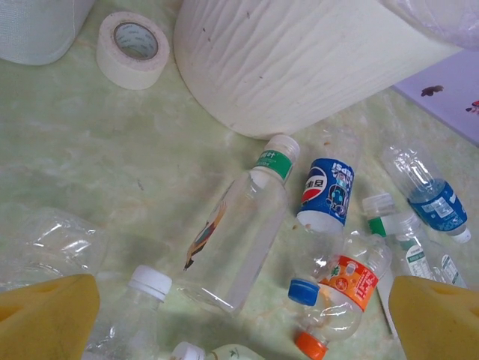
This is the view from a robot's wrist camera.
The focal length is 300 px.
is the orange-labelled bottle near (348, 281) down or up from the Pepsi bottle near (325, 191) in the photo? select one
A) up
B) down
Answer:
B
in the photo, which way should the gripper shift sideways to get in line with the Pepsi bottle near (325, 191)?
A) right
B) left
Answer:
A
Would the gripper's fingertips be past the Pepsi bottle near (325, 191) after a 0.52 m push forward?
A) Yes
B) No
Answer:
A
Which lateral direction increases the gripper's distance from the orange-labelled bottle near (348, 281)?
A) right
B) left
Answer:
B
